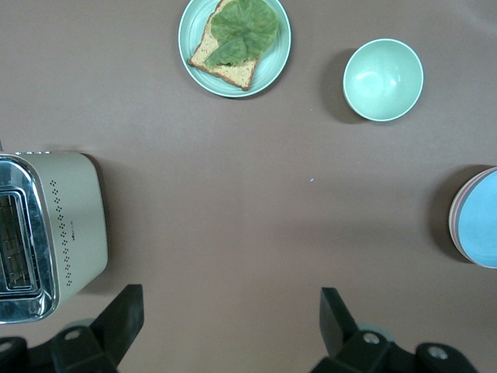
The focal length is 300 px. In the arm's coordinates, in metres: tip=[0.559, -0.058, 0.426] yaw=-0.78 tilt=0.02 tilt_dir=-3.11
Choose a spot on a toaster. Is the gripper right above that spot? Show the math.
Toaster: pixel (52, 219)
Spot straight below the gripper: (249, 199)
Error right in the image ≈ -0.288 m
Error up in the image ≈ -0.005 m
Image right, in the arm's axes = (cos(yaw), sin(yaw)) = (cos(-0.78), sin(-0.78)) = (0.711, -0.703)
Image up, in the arm's axes = (-sin(yaw), cos(yaw)) = (0.703, 0.711)
Move = error right * image right + error up * image up = -0.288 * (0.711, -0.703) + (-0.005) * (0.703, 0.711) = (-0.208, 0.199) m
Target = tip + move = (0.559, -0.058) + (-0.208, 0.199) = (0.351, 0.141) m
Distance to move = sqrt((-0.208)^2 + 0.199^2) = 0.288 m
Lined up (within 0.02 m)? 0.288 >= 0.02, so no
